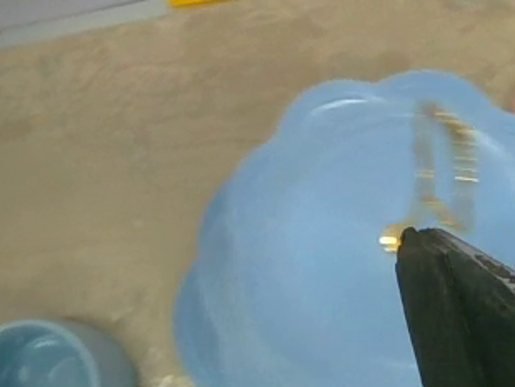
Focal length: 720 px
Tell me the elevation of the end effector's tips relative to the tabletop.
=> Around 14.7 inches.
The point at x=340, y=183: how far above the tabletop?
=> Around 7.9 inches.
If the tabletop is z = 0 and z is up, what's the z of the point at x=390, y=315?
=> Around 8.0 inches.
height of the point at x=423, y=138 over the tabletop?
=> Around 7.9 inches.
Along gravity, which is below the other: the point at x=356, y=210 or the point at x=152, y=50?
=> The point at x=152, y=50.
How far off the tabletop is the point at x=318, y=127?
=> Around 7.9 inches.
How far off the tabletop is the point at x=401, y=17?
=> Around 0.0 inches.
